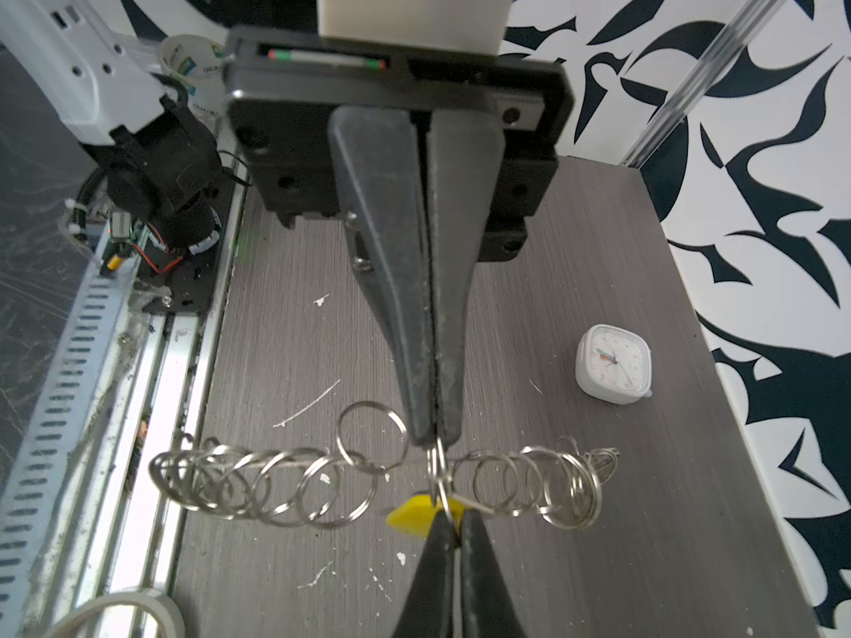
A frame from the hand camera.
Input: After a horizontal flip of this photo, the gripper would be on which side of the white clock: left or right?
Output: Right.
Input: If you push the white clock sideways from its right side, as seen from the camera, does it move toward the gripper or away from the gripper?
Output: Toward the gripper.
Input: With equal real widths, which would appear wider in the image: the white clock or the yellow tag seen at (409, 519)?
Output: The yellow tag.
Input: If the yellow tag seen at (409, 519) and the white clock swapped places, would the yellow tag seen at (409, 519) end up closer to the camera than it is now?
Output: No.
